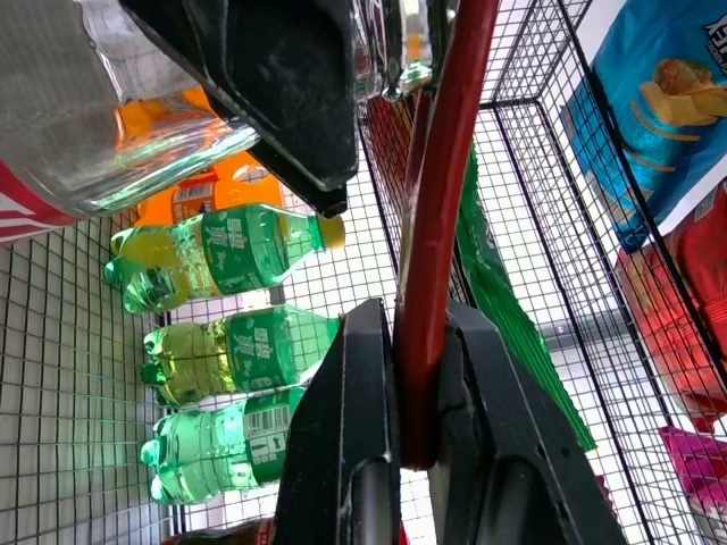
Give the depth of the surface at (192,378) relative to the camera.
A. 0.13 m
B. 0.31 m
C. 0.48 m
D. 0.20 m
B.
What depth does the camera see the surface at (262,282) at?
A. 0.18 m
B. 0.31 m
B.
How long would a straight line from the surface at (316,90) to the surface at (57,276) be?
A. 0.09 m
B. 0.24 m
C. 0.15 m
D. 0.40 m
B.
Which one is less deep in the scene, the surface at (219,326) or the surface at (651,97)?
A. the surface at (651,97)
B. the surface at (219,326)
A.
